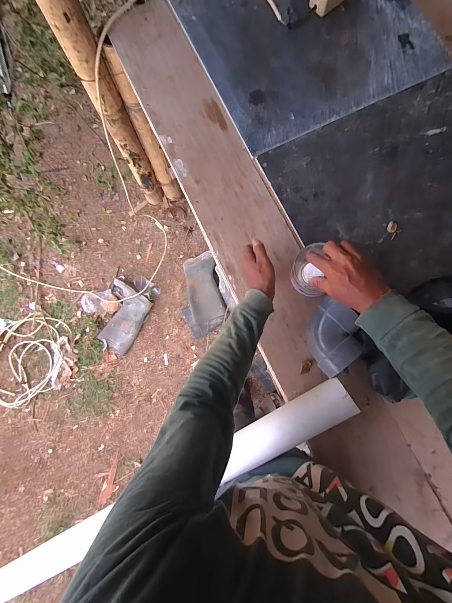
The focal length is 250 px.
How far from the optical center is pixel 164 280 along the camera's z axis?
149.8 centimetres

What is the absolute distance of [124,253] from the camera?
1.543 meters

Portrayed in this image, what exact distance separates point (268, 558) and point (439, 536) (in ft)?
1.857

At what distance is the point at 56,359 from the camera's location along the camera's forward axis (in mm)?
1484

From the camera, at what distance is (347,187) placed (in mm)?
624

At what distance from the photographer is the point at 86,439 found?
1.393m

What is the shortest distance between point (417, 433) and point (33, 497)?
1.833m

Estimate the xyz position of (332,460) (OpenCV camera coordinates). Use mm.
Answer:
(226, 336, 532)

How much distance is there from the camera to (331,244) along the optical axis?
1.398 ft

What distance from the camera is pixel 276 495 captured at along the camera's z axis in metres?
0.304

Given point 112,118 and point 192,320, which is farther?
point 192,320

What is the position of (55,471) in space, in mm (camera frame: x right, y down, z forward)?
(-938, 934, 1384)

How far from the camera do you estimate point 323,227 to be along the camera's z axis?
1.994 ft

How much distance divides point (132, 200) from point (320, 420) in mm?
1557

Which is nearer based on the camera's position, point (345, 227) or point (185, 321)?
point (345, 227)

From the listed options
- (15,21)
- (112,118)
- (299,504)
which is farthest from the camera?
(15,21)

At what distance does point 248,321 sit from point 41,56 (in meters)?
2.210

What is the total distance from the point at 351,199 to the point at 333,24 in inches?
20.43

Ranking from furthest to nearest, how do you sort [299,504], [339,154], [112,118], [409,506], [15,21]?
[15,21] → [112,118] → [339,154] → [409,506] → [299,504]

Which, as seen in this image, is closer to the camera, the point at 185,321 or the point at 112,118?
the point at 112,118

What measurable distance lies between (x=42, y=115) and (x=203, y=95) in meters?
1.561

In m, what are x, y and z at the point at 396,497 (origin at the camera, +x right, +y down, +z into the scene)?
(0.351, 0.403, 0.517)

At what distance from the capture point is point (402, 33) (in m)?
0.685
